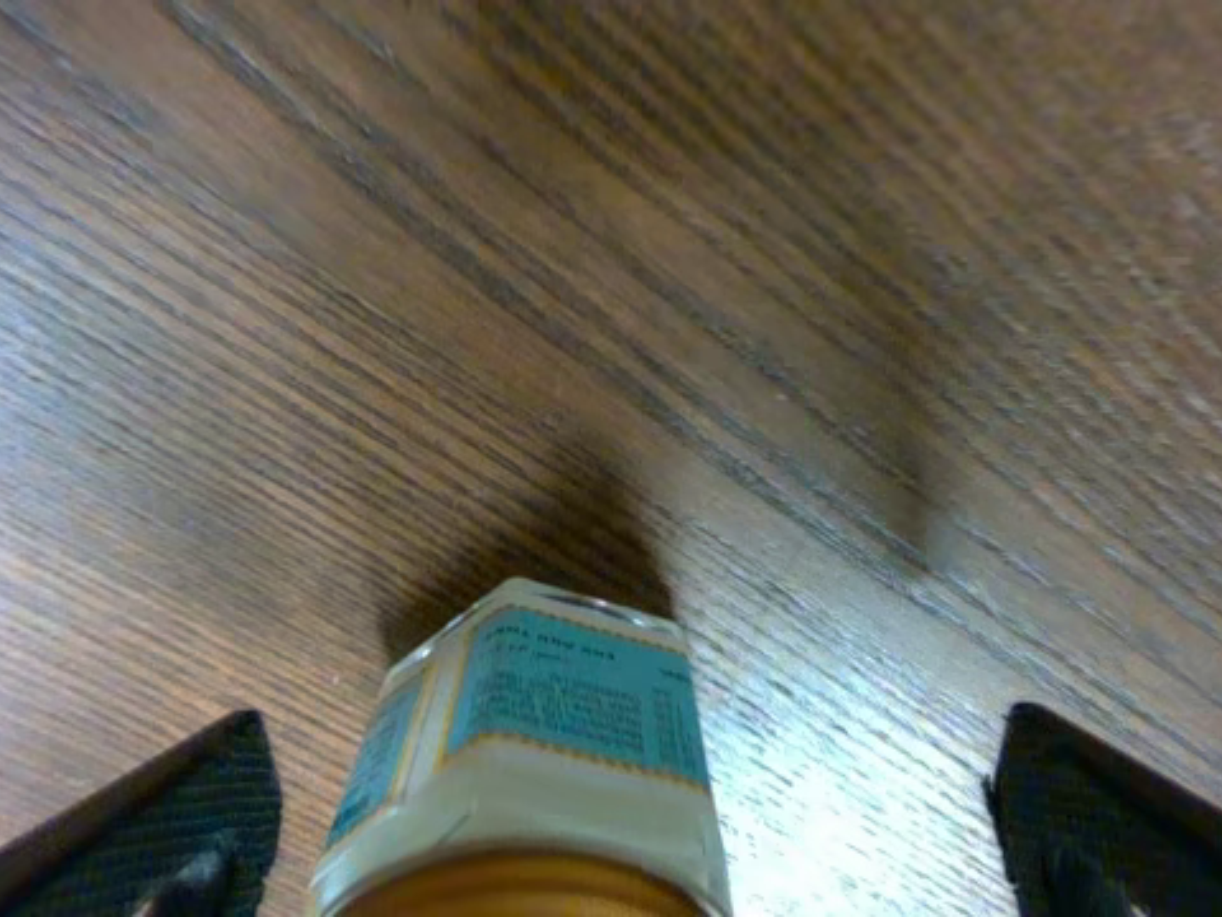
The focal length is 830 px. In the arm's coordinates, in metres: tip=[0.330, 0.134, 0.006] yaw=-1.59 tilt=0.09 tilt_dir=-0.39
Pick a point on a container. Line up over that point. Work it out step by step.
Container: at (525, 801)
Where the gripper would land: (632, 660)
Offset right in the image ≈ -0.010 m
Offset up in the image ≈ 0.013 m, ignoring height (the point only appears below the landing spot because of the viewpoint)
Image right, in the arm's axes = (cos(yaw), sin(yaw)) = (cos(-1.59), sin(-1.59)) = (-0.019, -1.000)
Image up, in the arm's axes = (-sin(yaw), cos(yaw)) = (1.000, -0.019)
Move = offset right × image right + offset up × image up = -0.010 × (-0.019, -1.000) + 0.013 × (1.000, -0.019) = (0.013, 0.010) m
Goal = tip + move = (0.330, 0.134) + (0.013, 0.010) = (0.343, 0.144) m
Length of the move = √(0.013² + 0.010²) = 0.016 m
Lined up already (within 0.02 m)? 0.016 < 0.02, so yes
